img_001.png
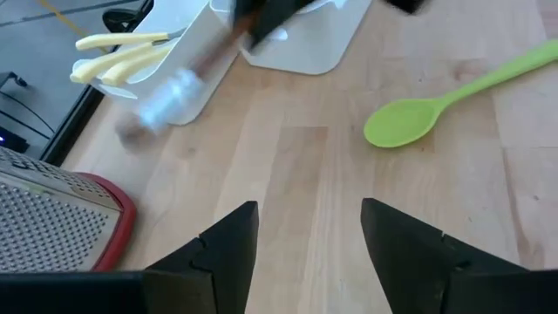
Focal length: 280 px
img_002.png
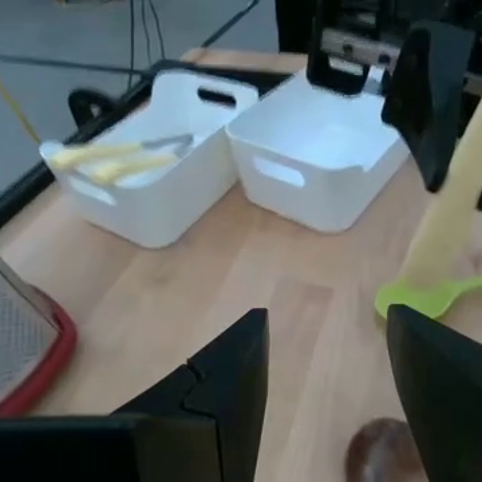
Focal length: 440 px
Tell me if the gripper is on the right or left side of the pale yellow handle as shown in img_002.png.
Right.
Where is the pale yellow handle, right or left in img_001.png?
Left.
